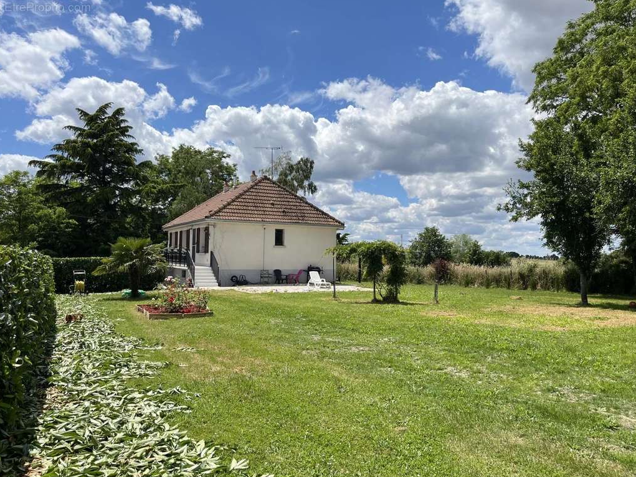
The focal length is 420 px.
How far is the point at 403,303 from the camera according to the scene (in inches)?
606

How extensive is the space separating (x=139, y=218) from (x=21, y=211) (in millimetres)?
8978

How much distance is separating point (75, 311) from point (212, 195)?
35849 millimetres

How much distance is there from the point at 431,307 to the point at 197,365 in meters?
9.55

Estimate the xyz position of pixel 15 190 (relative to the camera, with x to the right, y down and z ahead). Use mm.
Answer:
(-19720, -3127, 27046)

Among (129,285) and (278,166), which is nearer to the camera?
(129,285)

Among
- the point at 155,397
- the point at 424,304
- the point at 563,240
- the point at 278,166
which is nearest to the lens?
the point at 155,397

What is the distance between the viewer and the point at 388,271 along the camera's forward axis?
15.5 meters

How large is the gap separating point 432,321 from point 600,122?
1485 cm

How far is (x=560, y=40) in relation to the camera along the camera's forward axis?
2360 cm

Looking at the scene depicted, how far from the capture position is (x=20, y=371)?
384cm

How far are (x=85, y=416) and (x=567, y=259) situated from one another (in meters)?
20.9

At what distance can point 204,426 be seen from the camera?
4.07 m

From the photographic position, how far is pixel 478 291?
22582 millimetres

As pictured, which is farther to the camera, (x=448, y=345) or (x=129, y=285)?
(x=129, y=285)

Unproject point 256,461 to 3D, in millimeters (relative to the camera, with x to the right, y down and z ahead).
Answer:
(-499, 1828, 3435)

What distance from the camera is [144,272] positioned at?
15373 millimetres

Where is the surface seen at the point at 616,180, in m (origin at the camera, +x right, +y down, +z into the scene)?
(10.20, -1.98, 14.39)

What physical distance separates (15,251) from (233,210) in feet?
58.0

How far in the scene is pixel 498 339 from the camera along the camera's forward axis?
845 cm

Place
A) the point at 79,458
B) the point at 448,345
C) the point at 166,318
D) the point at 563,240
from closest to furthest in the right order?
the point at 79,458 → the point at 448,345 → the point at 166,318 → the point at 563,240

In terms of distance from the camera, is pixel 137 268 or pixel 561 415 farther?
pixel 137 268

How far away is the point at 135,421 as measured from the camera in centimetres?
405
